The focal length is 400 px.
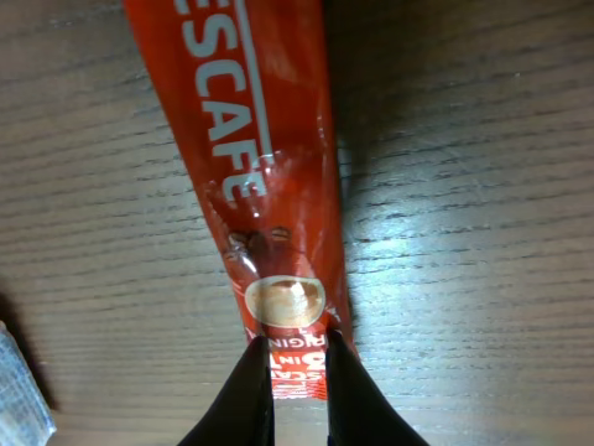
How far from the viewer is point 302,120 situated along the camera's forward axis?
0.067 m

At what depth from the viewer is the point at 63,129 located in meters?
0.082

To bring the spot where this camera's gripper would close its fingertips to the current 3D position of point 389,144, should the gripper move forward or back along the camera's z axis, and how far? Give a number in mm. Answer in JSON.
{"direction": "back", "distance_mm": 17}

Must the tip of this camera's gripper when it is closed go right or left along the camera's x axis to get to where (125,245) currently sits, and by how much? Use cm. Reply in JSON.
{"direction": "left", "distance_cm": 4.2}

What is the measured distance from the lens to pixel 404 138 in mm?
77

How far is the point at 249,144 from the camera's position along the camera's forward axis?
69mm

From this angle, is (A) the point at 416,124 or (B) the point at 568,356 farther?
(B) the point at 568,356

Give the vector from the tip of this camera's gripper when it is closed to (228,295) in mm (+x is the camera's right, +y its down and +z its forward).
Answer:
(-17, -15, 15)

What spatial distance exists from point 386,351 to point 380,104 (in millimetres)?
75

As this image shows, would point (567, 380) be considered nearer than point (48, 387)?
Yes

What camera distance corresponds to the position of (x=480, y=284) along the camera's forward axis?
3.89 inches

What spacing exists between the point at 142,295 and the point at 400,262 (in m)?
0.072

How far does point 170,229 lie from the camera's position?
0.097 metres

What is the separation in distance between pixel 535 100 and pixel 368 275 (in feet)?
0.169

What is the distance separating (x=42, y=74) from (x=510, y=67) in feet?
0.280

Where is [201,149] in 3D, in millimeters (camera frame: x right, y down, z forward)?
(-17, -13, 71)

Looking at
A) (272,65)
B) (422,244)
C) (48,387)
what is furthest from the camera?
(48,387)

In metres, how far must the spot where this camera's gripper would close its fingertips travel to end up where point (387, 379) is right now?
0.048

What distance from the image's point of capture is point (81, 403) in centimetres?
15.9

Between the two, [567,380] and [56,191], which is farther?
[567,380]

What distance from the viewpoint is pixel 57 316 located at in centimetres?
12.4

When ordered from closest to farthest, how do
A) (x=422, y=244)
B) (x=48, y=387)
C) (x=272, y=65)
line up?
(x=272, y=65), (x=422, y=244), (x=48, y=387)

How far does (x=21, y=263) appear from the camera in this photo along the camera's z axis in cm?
11.0

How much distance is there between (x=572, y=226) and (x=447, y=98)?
4.2cm

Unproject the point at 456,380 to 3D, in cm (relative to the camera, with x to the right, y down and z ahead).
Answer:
(4.9, 4.9, 12.4)

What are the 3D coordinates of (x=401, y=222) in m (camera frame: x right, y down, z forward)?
(0.023, 0.000, 0.089)
